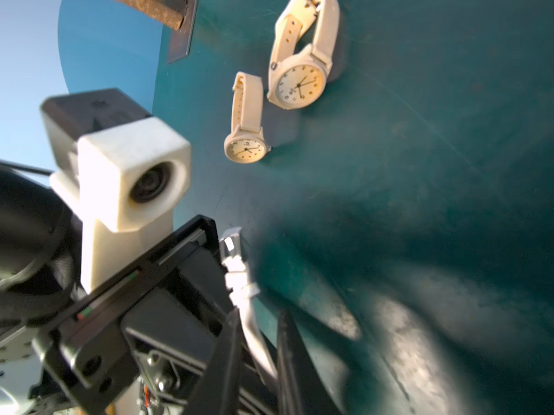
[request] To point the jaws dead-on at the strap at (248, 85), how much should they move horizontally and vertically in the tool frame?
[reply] 0.6 cm left / 7.9 cm up.
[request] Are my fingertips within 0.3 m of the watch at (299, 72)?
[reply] Yes.
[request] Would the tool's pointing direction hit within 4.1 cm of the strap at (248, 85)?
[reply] No.
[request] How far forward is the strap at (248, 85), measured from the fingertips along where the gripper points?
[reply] 11.4 cm.
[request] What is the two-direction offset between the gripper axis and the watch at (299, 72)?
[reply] 2.6 cm right / 8.7 cm up.
